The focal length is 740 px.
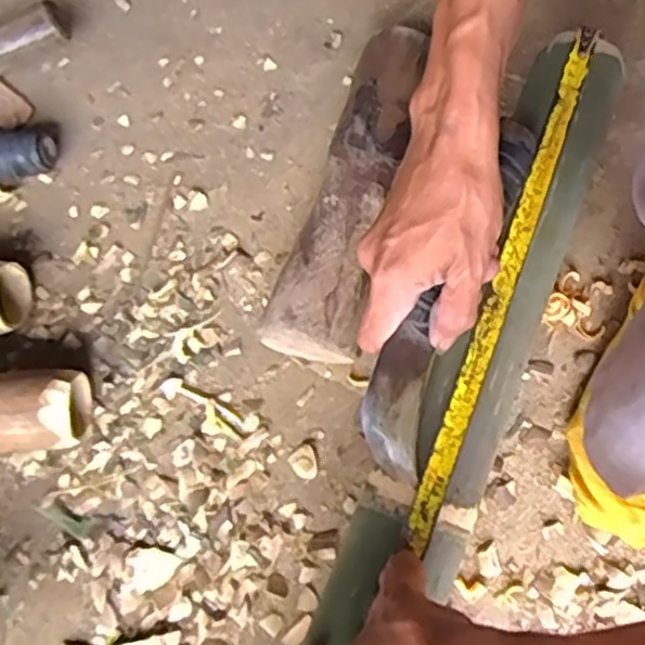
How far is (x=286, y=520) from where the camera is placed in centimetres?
51.4

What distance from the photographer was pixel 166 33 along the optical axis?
65.3cm

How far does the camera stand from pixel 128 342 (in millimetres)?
575

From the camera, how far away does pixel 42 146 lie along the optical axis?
60.8 cm

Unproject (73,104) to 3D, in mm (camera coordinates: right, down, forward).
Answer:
(-203, -185, 650)

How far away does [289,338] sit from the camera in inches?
19.23

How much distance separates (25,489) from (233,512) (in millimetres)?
145

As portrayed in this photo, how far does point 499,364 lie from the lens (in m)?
0.42

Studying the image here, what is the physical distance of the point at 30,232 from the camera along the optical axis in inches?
24.42

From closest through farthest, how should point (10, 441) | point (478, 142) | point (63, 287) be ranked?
1. point (478, 142)
2. point (10, 441)
3. point (63, 287)

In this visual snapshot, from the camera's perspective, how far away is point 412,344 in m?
0.39

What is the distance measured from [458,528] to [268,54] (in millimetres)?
420

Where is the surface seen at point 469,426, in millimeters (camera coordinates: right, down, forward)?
(83, 56, 410)

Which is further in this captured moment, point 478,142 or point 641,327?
point 478,142

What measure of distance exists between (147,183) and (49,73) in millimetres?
143

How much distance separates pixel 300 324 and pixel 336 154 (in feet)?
0.42

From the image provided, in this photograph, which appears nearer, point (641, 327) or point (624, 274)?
point (641, 327)

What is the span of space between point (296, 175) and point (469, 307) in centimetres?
26.4

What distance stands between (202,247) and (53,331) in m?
0.12

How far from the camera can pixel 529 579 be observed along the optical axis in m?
0.47

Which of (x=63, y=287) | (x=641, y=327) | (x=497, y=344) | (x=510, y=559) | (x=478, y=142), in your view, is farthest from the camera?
(x=63, y=287)

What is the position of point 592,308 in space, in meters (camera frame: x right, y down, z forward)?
(0.193, -0.010, 0.506)

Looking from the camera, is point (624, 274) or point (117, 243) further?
point (117, 243)
